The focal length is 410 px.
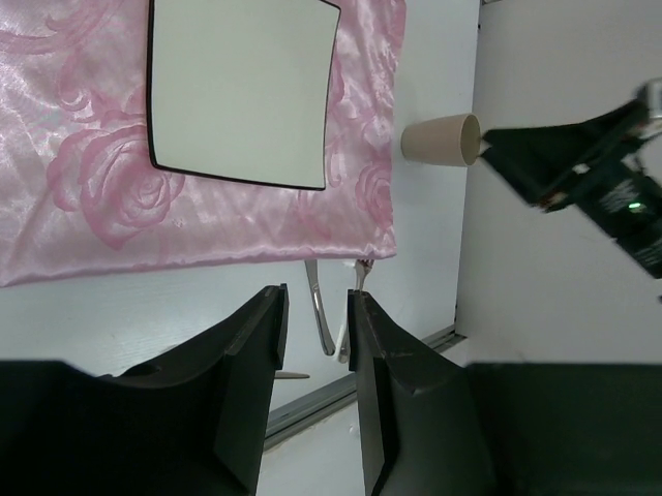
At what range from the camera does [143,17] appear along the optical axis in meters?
0.329

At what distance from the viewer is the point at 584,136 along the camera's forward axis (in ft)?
1.117

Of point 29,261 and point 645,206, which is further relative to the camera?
point 645,206

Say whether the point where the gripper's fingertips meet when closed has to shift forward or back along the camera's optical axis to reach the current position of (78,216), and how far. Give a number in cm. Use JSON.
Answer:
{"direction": "forward", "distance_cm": 16.2}

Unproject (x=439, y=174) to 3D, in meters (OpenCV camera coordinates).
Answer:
(0.200, -0.144, 0.752)

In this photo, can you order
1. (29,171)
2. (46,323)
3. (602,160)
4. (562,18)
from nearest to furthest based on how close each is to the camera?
1. (29,171)
2. (46,323)
3. (602,160)
4. (562,18)

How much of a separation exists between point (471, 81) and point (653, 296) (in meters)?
0.517

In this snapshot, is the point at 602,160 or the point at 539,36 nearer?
the point at 602,160

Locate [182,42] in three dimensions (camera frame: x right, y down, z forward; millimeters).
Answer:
(-129, -182, 351)

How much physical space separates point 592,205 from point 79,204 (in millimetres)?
435

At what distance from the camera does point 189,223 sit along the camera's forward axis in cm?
37.7

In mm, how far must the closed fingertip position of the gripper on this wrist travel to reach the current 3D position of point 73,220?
253

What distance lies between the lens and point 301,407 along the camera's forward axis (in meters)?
0.548

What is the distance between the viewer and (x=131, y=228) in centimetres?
33.9

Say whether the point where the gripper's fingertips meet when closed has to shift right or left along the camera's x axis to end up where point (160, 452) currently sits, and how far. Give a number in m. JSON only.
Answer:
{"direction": "left", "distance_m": 0.018}

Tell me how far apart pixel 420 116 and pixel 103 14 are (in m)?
0.491

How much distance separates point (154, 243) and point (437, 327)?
624mm

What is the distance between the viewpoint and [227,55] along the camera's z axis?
382 mm

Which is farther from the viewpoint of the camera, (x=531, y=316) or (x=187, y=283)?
(x=531, y=316)

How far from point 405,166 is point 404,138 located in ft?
0.152

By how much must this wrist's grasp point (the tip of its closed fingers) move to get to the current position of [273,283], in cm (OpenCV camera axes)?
(-6.2, 2.1, 33.2)

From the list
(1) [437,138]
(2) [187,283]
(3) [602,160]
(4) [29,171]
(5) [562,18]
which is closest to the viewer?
(4) [29,171]

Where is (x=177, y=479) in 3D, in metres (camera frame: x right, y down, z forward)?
(-0.024, 0.036, 0.063)

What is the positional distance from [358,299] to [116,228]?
0.273 metres

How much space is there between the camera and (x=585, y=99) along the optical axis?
755mm

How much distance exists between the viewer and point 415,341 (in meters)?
0.095

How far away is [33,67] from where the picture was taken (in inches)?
11.09
